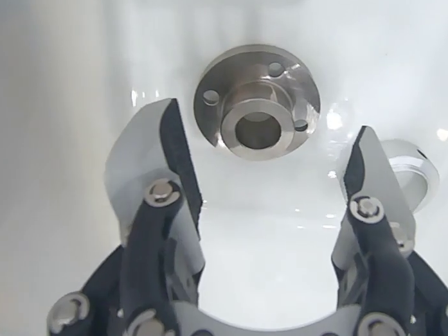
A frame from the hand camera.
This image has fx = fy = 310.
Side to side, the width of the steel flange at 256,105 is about 5 cm.
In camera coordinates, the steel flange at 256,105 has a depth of 12 cm.
